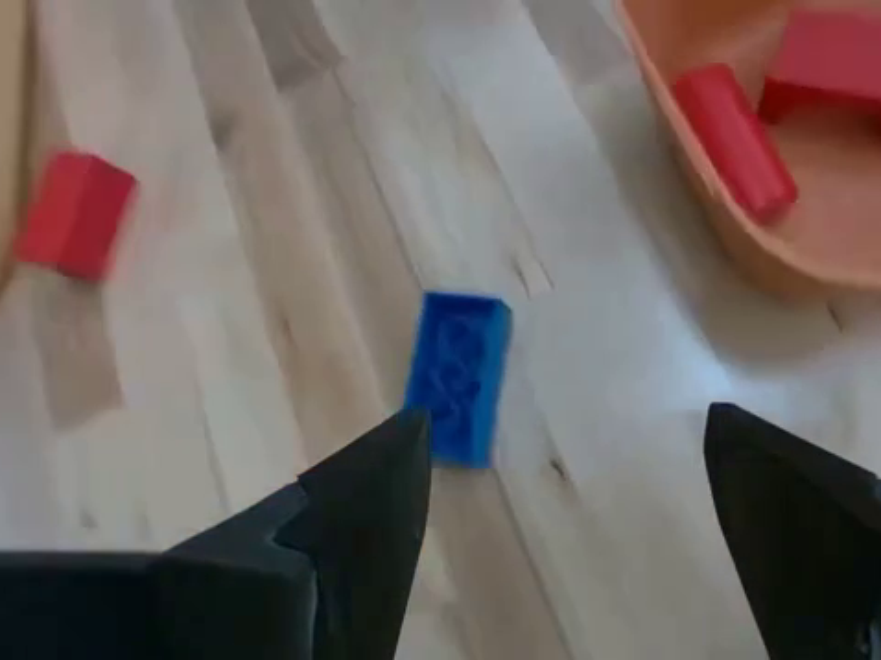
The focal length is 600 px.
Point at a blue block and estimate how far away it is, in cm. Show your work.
Position in the image: (465, 327)
Endpoints: (442, 461), (468, 295)
Size in pixels = sqrt((468 - 442)^2 + (461 - 295)^2) = 168 px
Actual size: about 6.4 cm
Depth = focal length * actual size / size in pixels = 600 * 6.4 / 168 = 22.9 cm
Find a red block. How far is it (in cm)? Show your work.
Position in the image: (83, 192)
Endpoints: (57, 269), (95, 156)
Size in pixels = sqrt((95 - 57)^2 + (269 - 156)^2) = 119 px
Actual size: about 6.1 cm
Depth = focal length * actual size / size in pixels = 600 * 6.1 / 119 = 30.8 cm
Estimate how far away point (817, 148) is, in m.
0.230
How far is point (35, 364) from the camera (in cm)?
32.0
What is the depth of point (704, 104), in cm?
21.8
